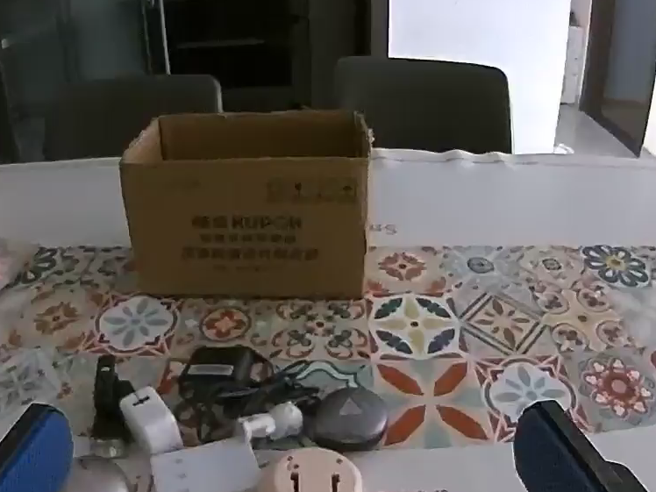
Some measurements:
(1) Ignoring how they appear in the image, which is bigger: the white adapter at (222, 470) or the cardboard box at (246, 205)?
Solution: cardboard box
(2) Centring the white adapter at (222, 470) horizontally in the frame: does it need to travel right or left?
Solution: right
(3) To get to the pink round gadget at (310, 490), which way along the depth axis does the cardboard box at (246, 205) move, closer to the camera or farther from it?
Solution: closer
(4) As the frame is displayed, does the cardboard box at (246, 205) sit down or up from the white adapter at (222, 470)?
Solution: up
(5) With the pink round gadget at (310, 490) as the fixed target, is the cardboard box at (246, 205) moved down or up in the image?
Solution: down
